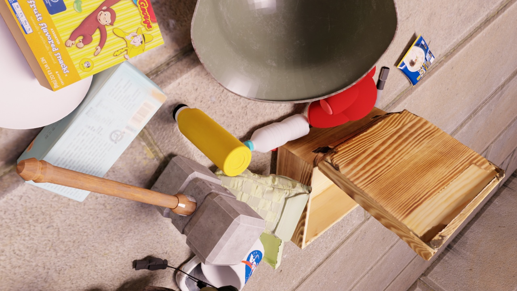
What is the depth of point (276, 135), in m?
0.654
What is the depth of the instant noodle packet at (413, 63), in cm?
89.6
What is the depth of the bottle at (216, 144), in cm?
49.9
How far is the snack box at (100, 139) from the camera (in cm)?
44.2
